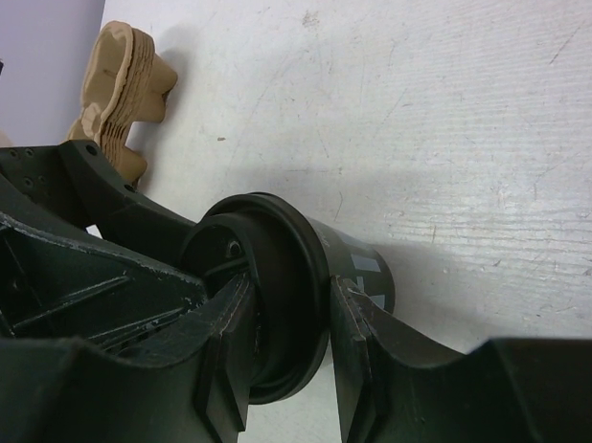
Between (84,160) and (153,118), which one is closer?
(84,160)

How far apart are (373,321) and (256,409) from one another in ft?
0.724

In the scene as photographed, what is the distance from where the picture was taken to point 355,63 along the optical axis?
26.4cm

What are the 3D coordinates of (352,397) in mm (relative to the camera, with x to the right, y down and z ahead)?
(15, 46, 97)

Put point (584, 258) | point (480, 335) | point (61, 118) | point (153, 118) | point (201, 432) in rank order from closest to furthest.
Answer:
point (201, 432)
point (584, 258)
point (480, 335)
point (153, 118)
point (61, 118)

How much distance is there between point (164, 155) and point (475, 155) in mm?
334

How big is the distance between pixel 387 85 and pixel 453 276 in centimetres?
12.8

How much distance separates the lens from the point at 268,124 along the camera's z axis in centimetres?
31.6

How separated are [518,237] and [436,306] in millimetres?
54

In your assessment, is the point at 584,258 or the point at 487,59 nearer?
the point at 584,258

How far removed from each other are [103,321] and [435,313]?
0.164 meters

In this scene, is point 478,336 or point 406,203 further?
point 406,203

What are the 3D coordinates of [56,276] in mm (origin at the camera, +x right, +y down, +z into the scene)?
(-102, 23, 160)

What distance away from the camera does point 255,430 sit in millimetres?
274

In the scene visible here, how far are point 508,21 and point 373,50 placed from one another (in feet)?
0.275

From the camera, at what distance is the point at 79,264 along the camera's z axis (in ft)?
0.518

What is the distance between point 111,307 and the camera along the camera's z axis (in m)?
0.162

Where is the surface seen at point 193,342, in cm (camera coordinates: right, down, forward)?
(-2.1, 2.5, 7.9)

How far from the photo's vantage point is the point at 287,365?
0.467 feet

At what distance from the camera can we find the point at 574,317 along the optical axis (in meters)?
0.163

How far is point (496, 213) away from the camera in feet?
0.623

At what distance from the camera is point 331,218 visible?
0.847 feet

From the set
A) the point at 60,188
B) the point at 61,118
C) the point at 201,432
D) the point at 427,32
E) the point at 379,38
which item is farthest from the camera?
the point at 61,118
